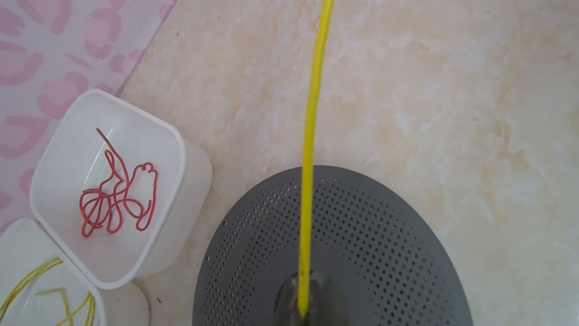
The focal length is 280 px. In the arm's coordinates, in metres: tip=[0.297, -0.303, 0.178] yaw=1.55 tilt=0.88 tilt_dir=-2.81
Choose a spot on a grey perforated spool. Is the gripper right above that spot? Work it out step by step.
Grey perforated spool: at (386, 255)
Where the gripper would land: (357, 271)
Error right in the picture ≈ 0.020 m
Error up in the picture ≈ 0.009 m
Picture right, in the arm's axes = (cos(yaw), sin(yaw)) = (cos(1.55), sin(1.55)) = (0.021, 1.000)
Picture up, in the arm's axes = (-sin(yaw), cos(yaw)) = (-1.000, 0.021)
Move = error right · picture right + error up · picture up = 0.020 · (0.021, 1.000) + 0.009 · (-1.000, 0.021) = (-0.009, 0.020) m
Target = tip + move = (0.297, -0.303) + (-0.009, 0.020) = (0.288, -0.283) m
Length of the move = √((-0.009)² + 0.020²) = 0.022 m
Lined up (within 0.02 m)? 0.022 ≥ 0.02, so no
